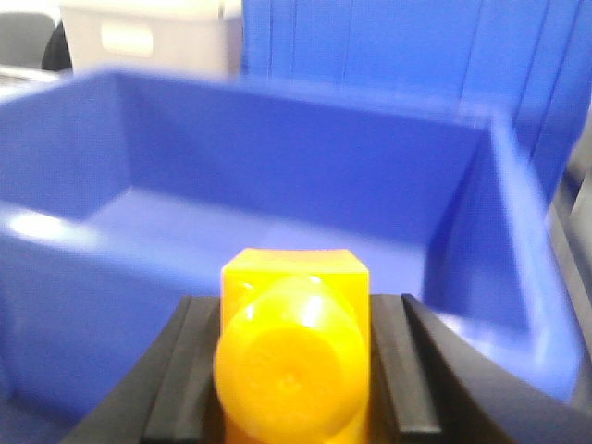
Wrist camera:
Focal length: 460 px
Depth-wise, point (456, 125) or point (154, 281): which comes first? Point (154, 281).
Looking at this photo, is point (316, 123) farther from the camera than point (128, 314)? Yes.
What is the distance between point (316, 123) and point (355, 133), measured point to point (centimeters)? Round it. 5 centimeters.
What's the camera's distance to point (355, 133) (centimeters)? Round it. 51 centimeters.
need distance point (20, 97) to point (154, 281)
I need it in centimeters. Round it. 33 centimeters.
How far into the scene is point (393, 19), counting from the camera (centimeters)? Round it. 51 centimeters.
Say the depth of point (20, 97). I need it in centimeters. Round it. 45 centimeters.
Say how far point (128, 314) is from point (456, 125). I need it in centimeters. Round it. 37 centimeters.
